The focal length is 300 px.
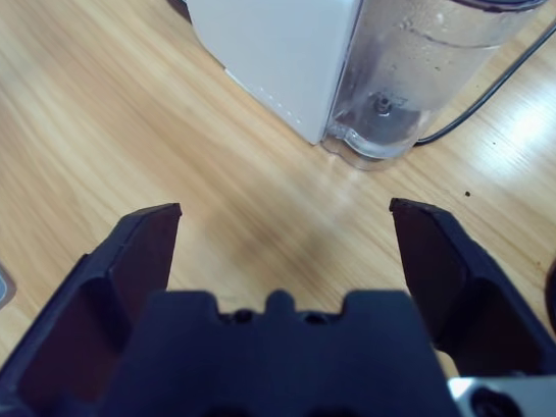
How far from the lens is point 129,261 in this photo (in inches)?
3.34

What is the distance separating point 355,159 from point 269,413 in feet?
0.840

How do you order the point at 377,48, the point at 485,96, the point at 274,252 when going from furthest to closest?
the point at 485,96
the point at 274,252
the point at 377,48

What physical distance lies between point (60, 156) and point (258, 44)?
0.208 m

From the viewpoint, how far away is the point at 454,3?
0.129 metres

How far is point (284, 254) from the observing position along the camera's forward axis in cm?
25.8

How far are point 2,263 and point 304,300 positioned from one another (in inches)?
10.07

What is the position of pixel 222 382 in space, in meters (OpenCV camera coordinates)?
(-0.008, 0.026, 0.044)

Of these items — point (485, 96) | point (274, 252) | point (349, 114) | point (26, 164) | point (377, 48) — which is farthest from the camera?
point (485, 96)

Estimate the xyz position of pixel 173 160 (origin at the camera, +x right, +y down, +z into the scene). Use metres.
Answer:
(-0.097, -0.044, 0.284)

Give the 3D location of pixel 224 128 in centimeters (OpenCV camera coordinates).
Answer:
(-5.1, -7.7, 29.6)

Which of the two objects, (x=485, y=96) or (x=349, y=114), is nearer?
(x=349, y=114)

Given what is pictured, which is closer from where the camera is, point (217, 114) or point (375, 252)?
point (375, 252)

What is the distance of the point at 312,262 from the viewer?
25.7 centimetres

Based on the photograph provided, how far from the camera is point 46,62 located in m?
0.317

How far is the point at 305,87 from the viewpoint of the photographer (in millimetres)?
233

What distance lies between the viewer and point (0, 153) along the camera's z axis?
283 mm

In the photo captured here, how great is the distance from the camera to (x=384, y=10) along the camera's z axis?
0.493ft

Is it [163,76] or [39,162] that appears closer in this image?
[39,162]

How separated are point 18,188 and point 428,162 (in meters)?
0.379

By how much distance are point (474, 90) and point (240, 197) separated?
0.872 feet

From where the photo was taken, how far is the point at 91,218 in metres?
0.264

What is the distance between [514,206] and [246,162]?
9.88 inches
